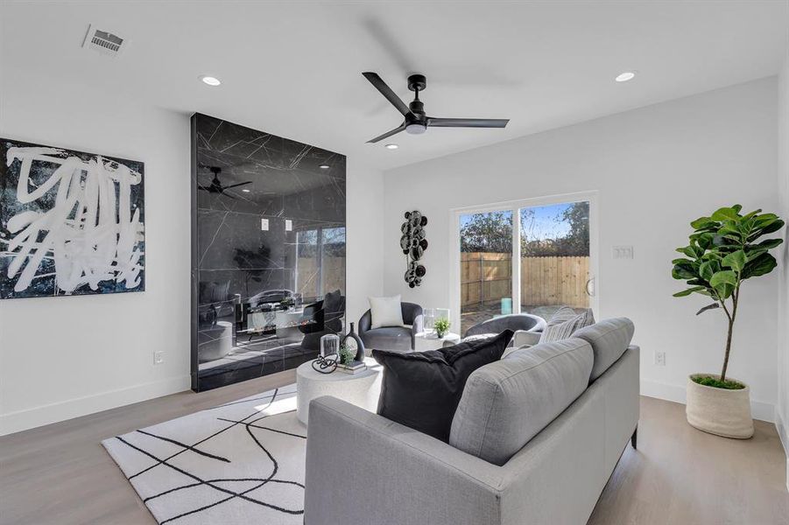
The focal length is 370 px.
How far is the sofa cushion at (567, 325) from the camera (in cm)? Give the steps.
Edges: (540, 336), (594, 320)
Physical span ≈ 37.8 cm
Apparent span = √((594 − 540)² + (336 − 320)²) = 56 px
Distance from the camera = focal length × physical span / apparent span = 370 × 37.8 / 56 = 249.7 cm
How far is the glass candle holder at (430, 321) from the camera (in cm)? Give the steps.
Edges: (428, 308), (429, 332)
Physical span ≈ 29.1 cm
Apparent span = √((429 − 428)² + (332 − 308)²) = 24 px
Distance from the camera = focal length × physical span / apparent span = 370 × 29.1 / 24 = 448.6 cm
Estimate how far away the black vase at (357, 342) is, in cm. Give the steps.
Edges: (349, 324), (364, 357)
Physical span ≈ 28.6 cm
Apparent span = √((364 − 349)² + (357 − 324)²) = 36 px
Distance from the camera = focal length × physical span / apparent span = 370 × 28.6 / 36 = 293.9 cm
